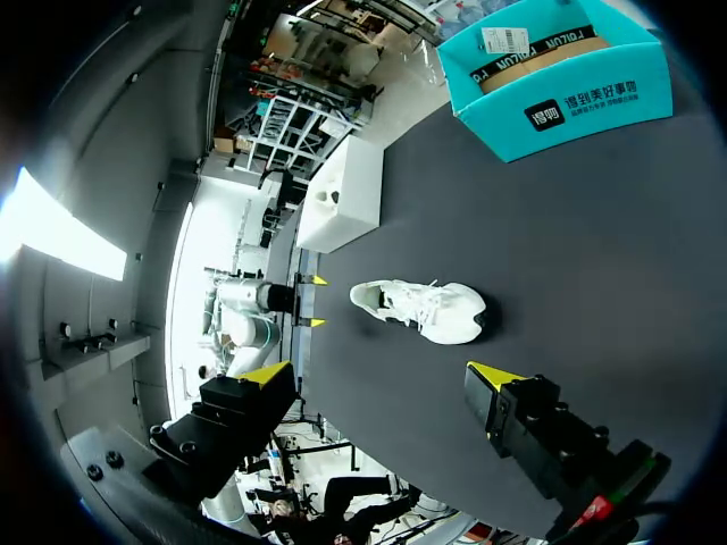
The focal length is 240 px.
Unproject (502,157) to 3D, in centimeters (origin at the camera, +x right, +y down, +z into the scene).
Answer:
(22.2, -22.2, 35.2)

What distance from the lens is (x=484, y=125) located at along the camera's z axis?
0.942 feet

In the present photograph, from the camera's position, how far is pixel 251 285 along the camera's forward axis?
1.930ft

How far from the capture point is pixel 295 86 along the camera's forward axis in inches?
89.86

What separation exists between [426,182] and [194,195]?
5179 millimetres

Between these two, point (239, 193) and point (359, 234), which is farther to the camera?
point (239, 193)

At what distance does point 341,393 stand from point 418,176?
70.9cm

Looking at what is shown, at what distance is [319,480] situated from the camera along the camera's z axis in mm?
2476

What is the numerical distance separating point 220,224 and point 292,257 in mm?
3562

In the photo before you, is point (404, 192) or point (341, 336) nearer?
point (404, 192)

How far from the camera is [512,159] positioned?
1.153ft

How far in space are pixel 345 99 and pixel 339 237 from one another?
3.112 m

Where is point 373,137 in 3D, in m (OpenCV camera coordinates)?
(-0.095, -1.795, 2.654)

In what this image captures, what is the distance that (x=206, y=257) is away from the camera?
3713 mm

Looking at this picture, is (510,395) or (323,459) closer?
(510,395)

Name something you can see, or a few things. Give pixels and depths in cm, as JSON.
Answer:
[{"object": "white shoebox", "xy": [341, 193], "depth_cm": 62.1}]

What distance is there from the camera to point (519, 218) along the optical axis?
1.126 feet

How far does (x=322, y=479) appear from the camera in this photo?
95.06 inches
